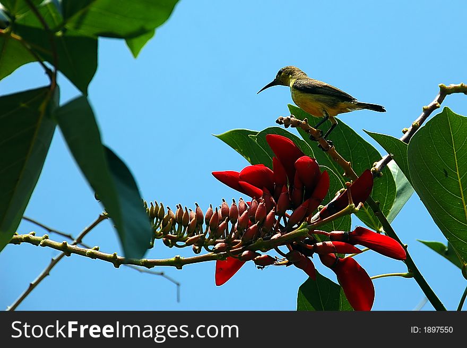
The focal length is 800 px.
the flower cluster at <303, 204> distance from viewpoint = 66.8 centimeters
distance camera to the branch at <378, 169> = 75.2 centimeters
deeper object, the twig at <113, 256> vs the spot at pixel <26, 164> = the twig at <113, 256>
depth of the spot at pixel <39, 141> = 52.0 centimeters
estimated depth of the spot at pixel <443, 183> = 77.8 centimeters
depth at the spot at pixel <18, 57> = 57.9 centimeters
